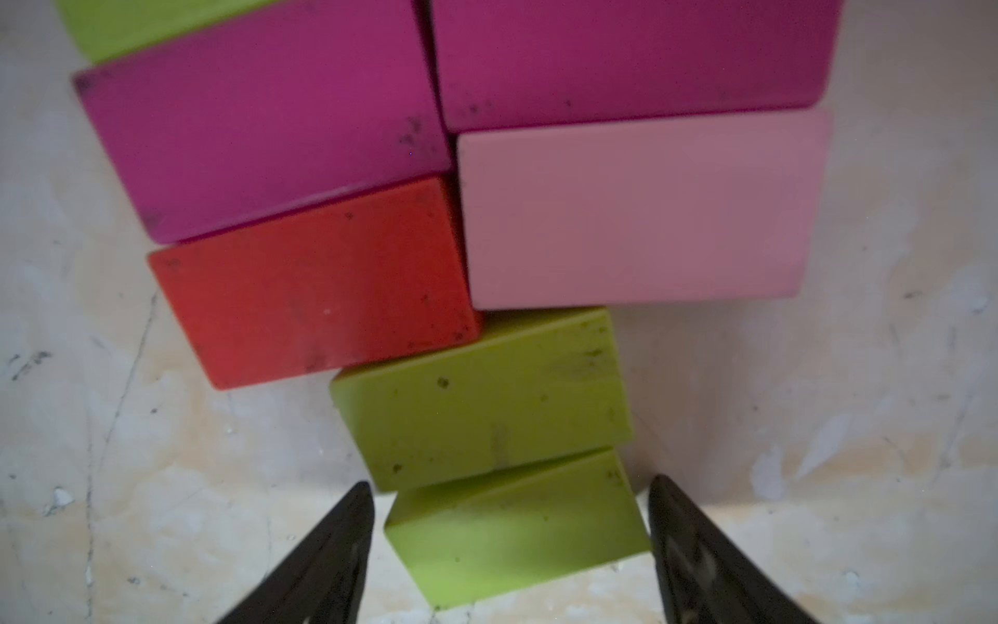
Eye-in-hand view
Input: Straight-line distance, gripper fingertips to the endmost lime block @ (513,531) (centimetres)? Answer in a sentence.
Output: The endmost lime block @ (513,531) sits 1.2 centimetres from the gripper's fingertips.
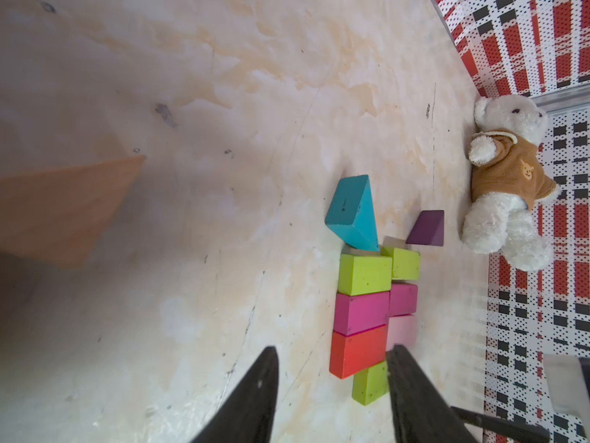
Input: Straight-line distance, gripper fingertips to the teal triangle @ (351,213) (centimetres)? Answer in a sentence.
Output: The teal triangle @ (351,213) sits 10.2 centimetres from the gripper's fingertips.
